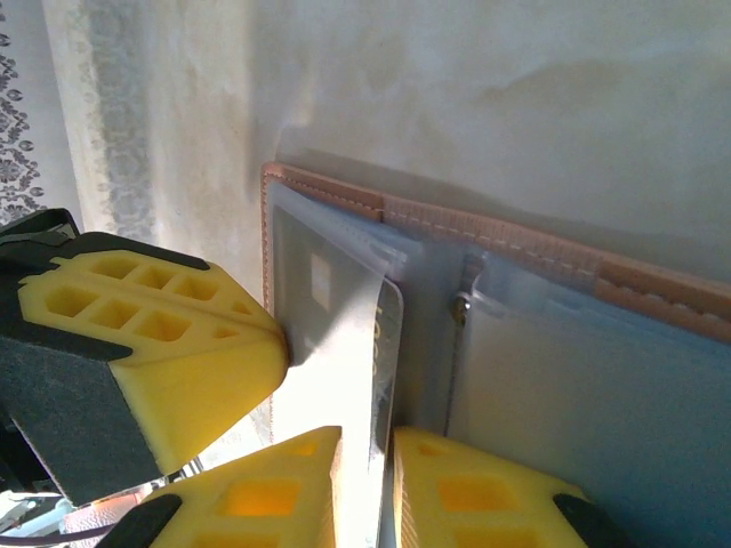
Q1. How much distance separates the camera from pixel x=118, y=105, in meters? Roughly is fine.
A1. 0.29 meters.

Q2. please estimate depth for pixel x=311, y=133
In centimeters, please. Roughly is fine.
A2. 11 centimeters.

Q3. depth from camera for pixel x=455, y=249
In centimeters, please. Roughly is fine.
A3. 8 centimeters.

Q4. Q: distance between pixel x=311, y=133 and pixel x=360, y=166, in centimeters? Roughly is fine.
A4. 2 centimeters.

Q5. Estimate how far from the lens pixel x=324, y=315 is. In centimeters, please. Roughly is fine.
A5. 11 centimeters.

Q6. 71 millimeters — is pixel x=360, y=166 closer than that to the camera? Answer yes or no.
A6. No.

